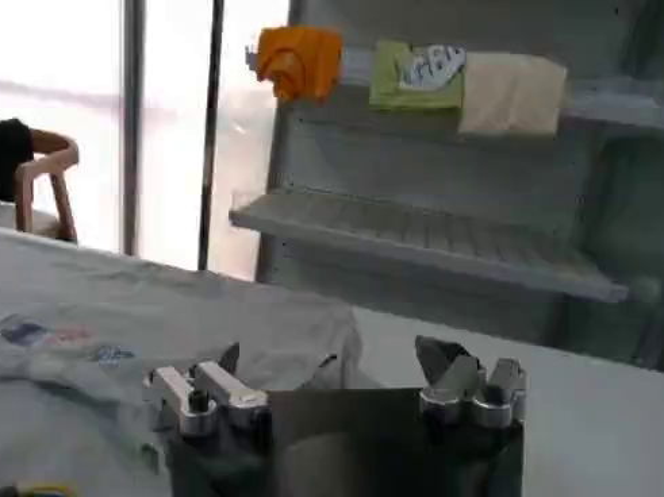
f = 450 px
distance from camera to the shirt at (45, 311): 0.409 m
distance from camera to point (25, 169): 1.304 m
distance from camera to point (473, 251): 1.042 m
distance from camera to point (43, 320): 0.394 m
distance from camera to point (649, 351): 0.880 m
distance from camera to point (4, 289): 0.437 m
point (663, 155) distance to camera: 0.976 m
